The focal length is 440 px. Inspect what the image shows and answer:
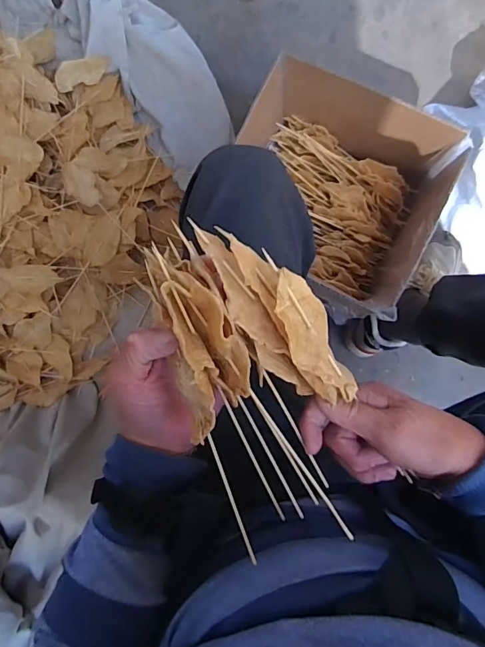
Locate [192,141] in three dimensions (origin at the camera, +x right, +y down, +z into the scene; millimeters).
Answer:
(-92, -338, 819)

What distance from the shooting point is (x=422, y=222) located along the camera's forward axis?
659 millimetres

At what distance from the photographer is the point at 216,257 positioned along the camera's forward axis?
293 mm

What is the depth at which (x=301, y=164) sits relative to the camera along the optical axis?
2.569 feet

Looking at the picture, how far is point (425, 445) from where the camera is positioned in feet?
1.016

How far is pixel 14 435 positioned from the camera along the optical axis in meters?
0.742

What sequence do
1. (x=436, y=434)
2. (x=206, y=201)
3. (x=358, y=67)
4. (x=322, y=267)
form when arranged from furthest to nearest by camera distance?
(x=358, y=67)
(x=322, y=267)
(x=206, y=201)
(x=436, y=434)

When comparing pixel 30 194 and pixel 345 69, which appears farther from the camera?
pixel 345 69

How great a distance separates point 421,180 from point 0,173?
2.422 ft

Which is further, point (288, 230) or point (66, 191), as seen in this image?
point (66, 191)

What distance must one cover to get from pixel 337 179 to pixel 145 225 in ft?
1.187

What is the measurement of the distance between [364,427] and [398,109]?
0.531 meters

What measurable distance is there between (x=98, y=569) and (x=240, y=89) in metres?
0.857

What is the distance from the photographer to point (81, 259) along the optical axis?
821mm

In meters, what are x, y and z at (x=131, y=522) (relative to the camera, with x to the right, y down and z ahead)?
(-0.088, 0.158, 0.350)

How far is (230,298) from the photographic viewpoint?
29.4 centimetres

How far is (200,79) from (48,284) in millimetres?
484

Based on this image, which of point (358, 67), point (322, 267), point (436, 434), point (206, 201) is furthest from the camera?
point (358, 67)

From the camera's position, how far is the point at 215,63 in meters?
0.896

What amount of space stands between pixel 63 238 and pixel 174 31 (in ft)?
1.500

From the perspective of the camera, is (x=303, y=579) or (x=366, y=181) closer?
(x=303, y=579)

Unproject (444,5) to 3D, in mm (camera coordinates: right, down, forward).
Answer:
(395, -621, 861)

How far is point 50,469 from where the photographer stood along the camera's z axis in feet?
2.196
